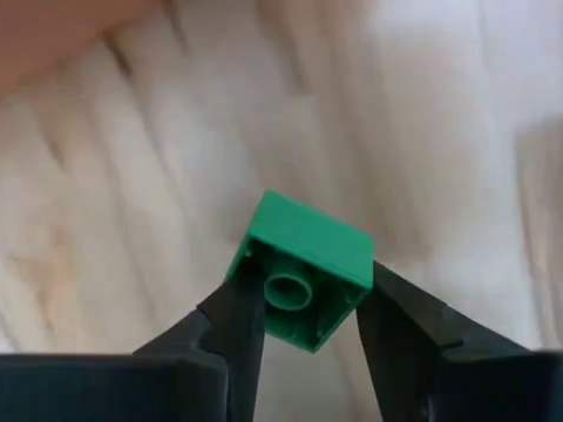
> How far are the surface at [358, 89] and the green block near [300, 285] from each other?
55 mm.
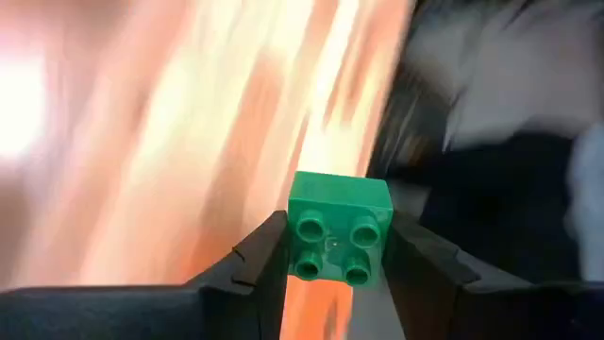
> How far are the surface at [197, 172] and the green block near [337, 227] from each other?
278 mm.
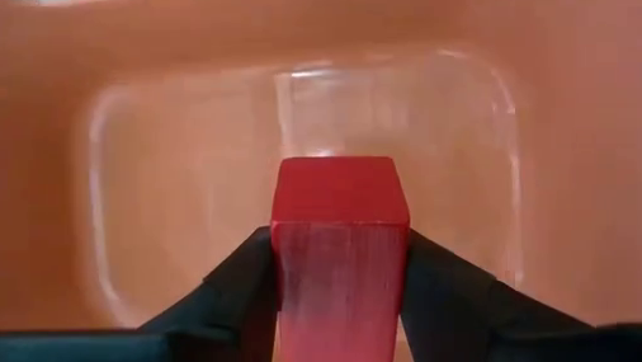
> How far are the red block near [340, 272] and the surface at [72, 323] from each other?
181 mm.
